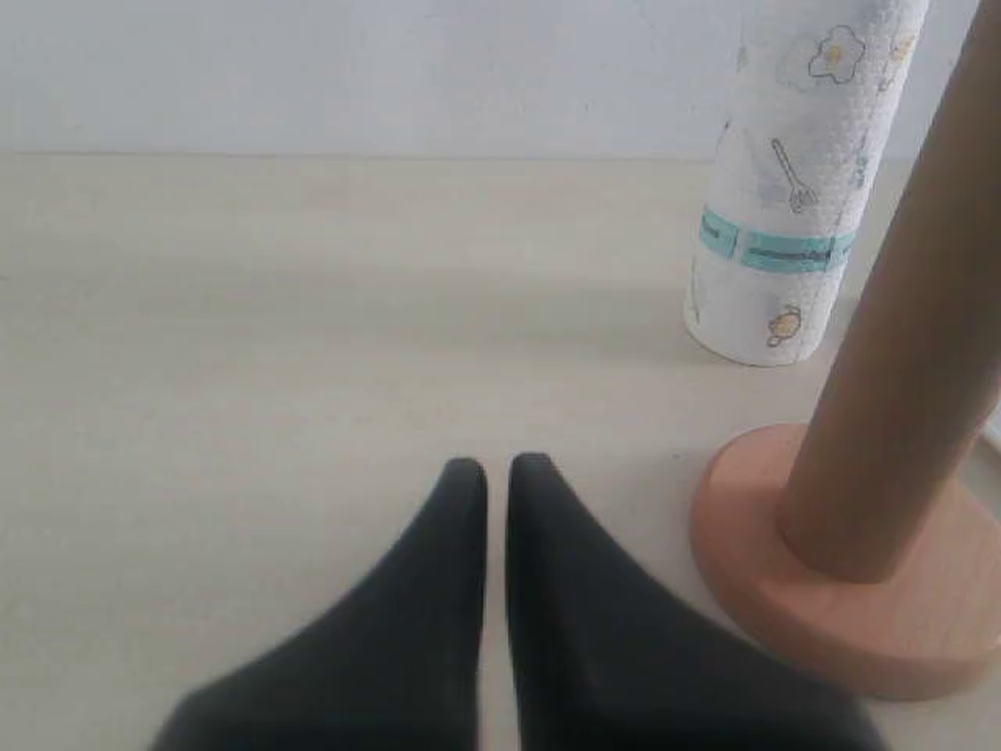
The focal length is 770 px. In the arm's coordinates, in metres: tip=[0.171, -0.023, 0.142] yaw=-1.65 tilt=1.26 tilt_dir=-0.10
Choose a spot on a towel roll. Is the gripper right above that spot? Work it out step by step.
Towel roll: at (790, 205)
Going straight down, the gripper lands: below the image
Gap right in the image ≈ 0.150 m
Gap up in the image ≈ 0.272 m
Image right, in the arm's axes = (cos(yaw), sin(yaw)) = (cos(-1.65), sin(-1.65)) = (-0.079, -0.997)
Image up, in the arm's axes = (-sin(yaw), cos(yaw)) = (0.997, -0.079)
Move = gap right × image right + gap up × image up = 0.150 × (-0.079, -0.997) + 0.272 × (0.997, -0.079) = (0.259, -0.171) m
New position = tip + move = (0.171, -0.023) + (0.259, -0.171) = (0.430, -0.194) m
Distance to move = √(0.259² + (-0.171)²) = 0.310 m
Lined up (within 0.02 m)? 0.310 ≥ 0.02, so no
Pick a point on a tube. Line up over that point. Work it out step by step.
Tube: at (907, 329)
Going straight down, the gripper lands: below the image
Gap right in the image ≈ 0.132 m
Gap up in the image ≈ 0.122 m
Image right, in the arm's axes = (cos(yaw), sin(yaw)) = (cos(-1.65), sin(-1.65)) = (-0.079, -0.997)
Image up, in the arm's axes = (-sin(yaw), cos(yaw)) = (0.997, -0.079)
Move = gap right × image right + gap up × image up = 0.132 × (-0.079, -0.997) + 0.122 × (0.997, -0.079) = (0.111, -0.141) m
New position = tip + move = (0.171, -0.023) + (0.111, -0.141) = (0.282, -0.164) m
Distance to move = √(0.111² + (-0.141)²) = 0.179 m
Lined up before moving (within 0.02 m)? 0.179 ≥ 0.02, so no
